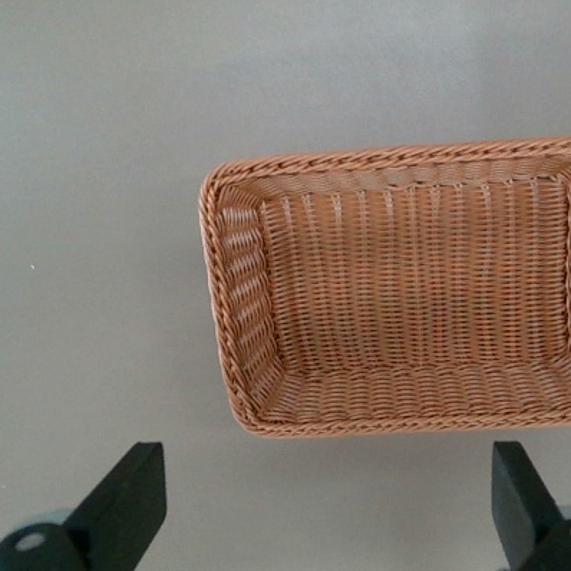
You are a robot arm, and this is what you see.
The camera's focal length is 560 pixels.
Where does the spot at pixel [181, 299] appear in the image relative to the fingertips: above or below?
The spot at pixel [181, 299] appears above the fingertips in the image.
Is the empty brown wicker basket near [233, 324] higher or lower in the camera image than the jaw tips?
The empty brown wicker basket near [233, 324] is higher in the camera image.
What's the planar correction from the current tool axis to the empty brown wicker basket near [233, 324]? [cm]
In gripper coordinates, pointing the fingers straight at the empty brown wicker basket near [233, 324] calls for a shift of 10.1 cm left and 3.2 cm down.
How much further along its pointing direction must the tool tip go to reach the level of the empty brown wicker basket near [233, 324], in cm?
The empty brown wicker basket near [233, 324] is 30.1 cm ahead.
